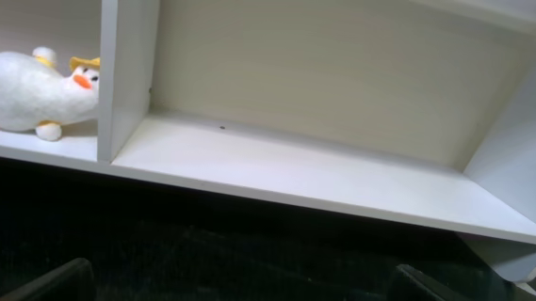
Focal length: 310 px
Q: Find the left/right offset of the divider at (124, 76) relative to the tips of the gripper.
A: 115 mm to the left
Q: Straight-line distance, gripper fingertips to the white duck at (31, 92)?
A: 284 mm
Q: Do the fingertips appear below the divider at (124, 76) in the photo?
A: yes
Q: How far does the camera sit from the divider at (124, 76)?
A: 291 mm
